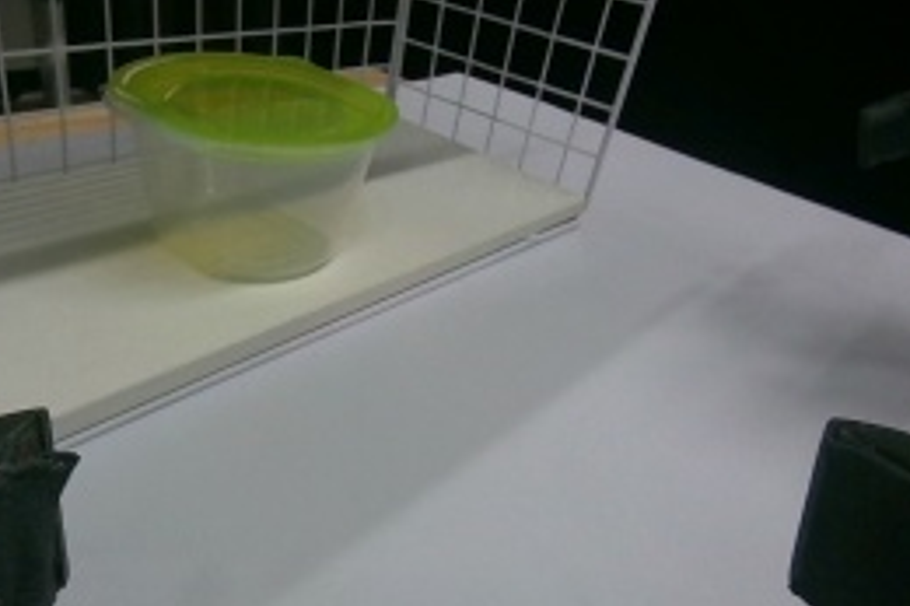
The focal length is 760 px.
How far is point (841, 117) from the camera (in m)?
0.59
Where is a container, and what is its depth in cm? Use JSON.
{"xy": [218, 173], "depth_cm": 26.3}
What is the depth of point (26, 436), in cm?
8.1
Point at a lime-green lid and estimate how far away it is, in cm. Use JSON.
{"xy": [271, 103], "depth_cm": 31.3}
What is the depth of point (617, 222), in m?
0.44
